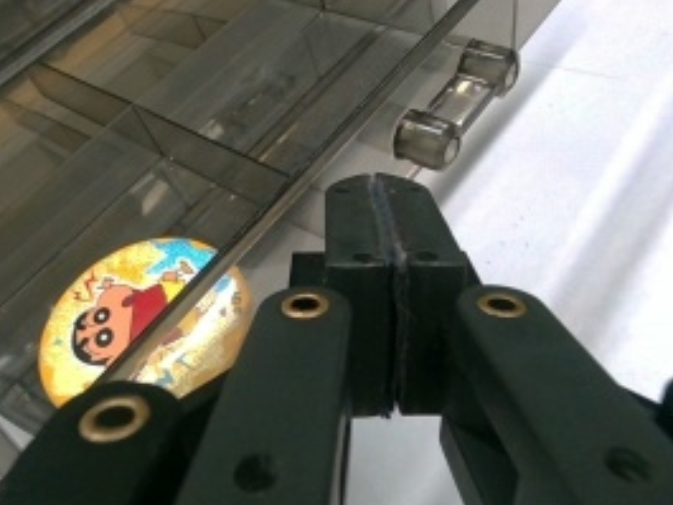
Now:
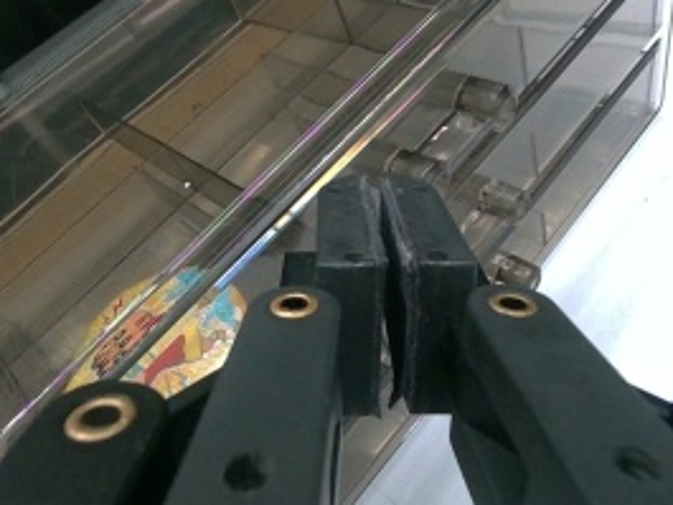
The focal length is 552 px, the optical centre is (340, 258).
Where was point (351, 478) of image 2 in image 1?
[165, 324]
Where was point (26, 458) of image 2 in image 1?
on the gripper
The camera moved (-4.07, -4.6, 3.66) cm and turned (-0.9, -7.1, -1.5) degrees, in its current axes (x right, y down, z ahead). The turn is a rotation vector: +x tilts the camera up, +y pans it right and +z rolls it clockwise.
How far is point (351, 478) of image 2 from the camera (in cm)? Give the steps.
Match in image 1: (165, 324)
Lens distortion: small
With the camera's turn undone = (165, 324) rotated by (0.9, 7.1, 1.5) degrees = (237, 310)
Disparity in y = 310 - 478 = -168 px
Pixels from centre = 310 - 258 = 52 px
Depth = (focal length * move down - pixels from centre * move ahead) / disparity = (552 * (-4.6) - 52 * 3.66) / (-168) = (-2539.2 - 190.32) / (-168) = -2729.52 / (-168) = 16.2 cm
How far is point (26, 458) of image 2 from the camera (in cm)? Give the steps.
Match in image 1: it moves with the camera, so can't triangulate
Estimated depth ≈ 5.5 cm
